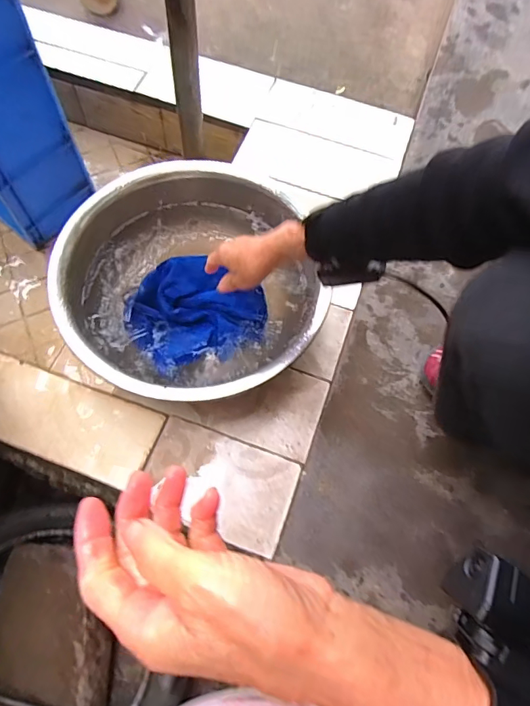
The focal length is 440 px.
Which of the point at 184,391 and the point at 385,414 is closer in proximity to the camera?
the point at 184,391

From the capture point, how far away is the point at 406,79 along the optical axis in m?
1.157

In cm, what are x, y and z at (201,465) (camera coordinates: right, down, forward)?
(-8.6, 15.4, 59.4)

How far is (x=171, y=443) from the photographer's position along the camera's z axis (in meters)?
0.606

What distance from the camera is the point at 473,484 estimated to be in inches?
23.78

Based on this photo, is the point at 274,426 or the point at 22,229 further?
the point at 22,229

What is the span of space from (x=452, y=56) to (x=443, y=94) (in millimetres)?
127

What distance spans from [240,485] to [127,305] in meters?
0.294

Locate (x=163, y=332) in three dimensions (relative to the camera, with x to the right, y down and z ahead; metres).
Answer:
(-0.146, -0.029, 0.629)

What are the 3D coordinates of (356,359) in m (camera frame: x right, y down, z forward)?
(0.140, 0.012, 0.678)

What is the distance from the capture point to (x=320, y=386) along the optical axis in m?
0.655

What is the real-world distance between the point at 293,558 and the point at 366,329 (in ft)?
1.169

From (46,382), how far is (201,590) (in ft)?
1.773

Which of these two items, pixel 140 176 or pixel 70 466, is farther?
pixel 140 176

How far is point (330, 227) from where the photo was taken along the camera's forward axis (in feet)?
1.387

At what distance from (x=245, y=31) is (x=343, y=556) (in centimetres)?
130.1

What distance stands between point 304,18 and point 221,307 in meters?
1.052

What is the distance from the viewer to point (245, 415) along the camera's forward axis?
0.633 meters

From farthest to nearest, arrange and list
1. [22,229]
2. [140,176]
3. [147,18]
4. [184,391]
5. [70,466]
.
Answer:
[147,18] → [22,229] → [140,176] → [70,466] → [184,391]

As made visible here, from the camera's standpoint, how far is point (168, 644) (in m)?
0.171

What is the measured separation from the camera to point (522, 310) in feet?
0.859

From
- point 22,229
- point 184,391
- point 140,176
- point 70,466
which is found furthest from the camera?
point 22,229

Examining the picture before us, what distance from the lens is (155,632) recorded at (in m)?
0.176
